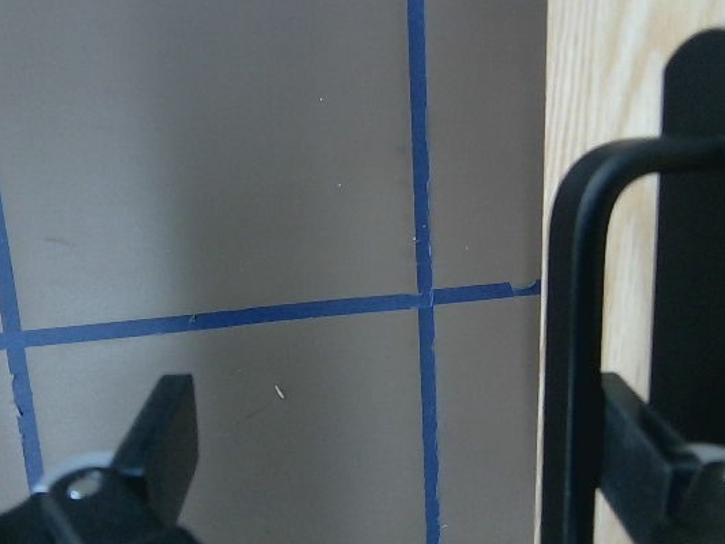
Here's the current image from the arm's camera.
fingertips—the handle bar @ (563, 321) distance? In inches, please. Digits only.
2.0
